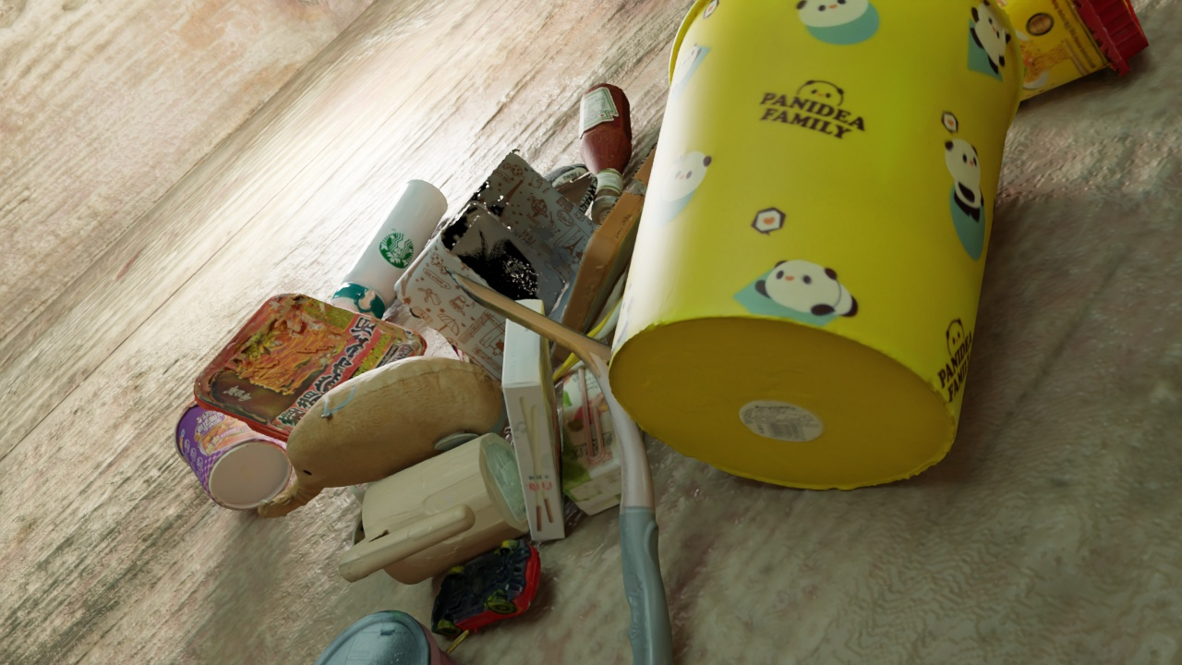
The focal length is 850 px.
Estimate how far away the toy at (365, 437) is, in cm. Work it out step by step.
Edges: (257, 510), (505, 410)
Physical size ≈ 21.5 cm
Apparent size = √((505 - 257)² + (510 - 410)²) = 267 px
Depth = focal length × physical size / apparent size = 850 × 21.5 / 267 = 68.4 cm
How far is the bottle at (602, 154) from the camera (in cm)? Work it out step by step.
Edges: (596, 85), (605, 218)
Physical size ≈ 14.3 cm
Apparent size = √((605 - 596)² + (218 - 85)²) = 133 px
Depth = focal length × physical size / apparent size = 850 × 14.3 / 133 = 91.4 cm
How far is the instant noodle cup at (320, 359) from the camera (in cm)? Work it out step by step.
Edges: (194, 397), (427, 346)
Physical size ≈ 23.8 cm
Apparent size = √((427 - 194)² + (397 - 346)²) = 239 px
Depth = focal length × physical size / apparent size = 850 × 23.8 / 239 = 84.6 cm
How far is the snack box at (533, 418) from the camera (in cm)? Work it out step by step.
Edges: (519, 326), (547, 541)
Physical size ≈ 15.1 cm
Apparent size = √((547 - 519)² + (541 - 326)²) = 217 px
Depth = focal length × physical size / apparent size = 850 × 15.1 / 217 = 59.1 cm
